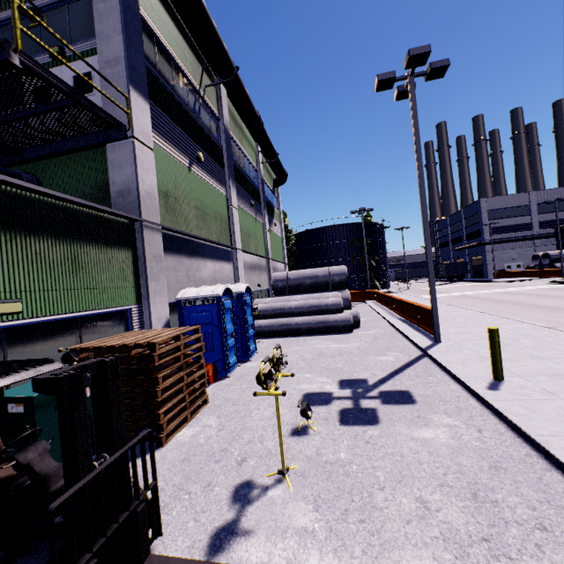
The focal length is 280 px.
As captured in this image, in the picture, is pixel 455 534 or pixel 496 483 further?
pixel 496 483

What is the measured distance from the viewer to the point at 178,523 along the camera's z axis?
3.47 m

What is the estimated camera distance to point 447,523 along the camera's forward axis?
3.11 metres

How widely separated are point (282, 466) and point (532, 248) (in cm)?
6639

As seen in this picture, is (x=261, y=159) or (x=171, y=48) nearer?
(x=171, y=48)

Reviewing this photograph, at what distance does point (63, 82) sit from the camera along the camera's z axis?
650cm

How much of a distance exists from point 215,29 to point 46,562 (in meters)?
16.1

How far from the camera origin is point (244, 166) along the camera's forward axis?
2070cm

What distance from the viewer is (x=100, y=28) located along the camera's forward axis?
28.0 ft

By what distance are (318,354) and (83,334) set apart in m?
7.46

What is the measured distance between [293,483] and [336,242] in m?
47.1

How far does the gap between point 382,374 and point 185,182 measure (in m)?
10.2

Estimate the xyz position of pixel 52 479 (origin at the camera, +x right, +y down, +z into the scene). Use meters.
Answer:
(-2.21, 1.90, 2.71)

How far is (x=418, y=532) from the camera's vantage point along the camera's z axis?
3.03 metres

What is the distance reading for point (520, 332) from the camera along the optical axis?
34.2 feet

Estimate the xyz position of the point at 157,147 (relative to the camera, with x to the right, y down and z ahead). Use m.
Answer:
(-4.37, -4.71, 9.88)

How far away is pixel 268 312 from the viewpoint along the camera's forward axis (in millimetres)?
15695

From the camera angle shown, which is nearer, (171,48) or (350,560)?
(350,560)

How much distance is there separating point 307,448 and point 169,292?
278 inches

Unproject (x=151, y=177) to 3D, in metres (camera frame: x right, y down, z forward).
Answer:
(-4.18, -3.34, 9.02)

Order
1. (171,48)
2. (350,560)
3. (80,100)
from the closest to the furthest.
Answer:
(350,560) → (80,100) → (171,48)

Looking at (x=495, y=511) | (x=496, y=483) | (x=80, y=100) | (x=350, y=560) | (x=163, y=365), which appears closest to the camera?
(x=350, y=560)

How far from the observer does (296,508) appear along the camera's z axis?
3.52 metres
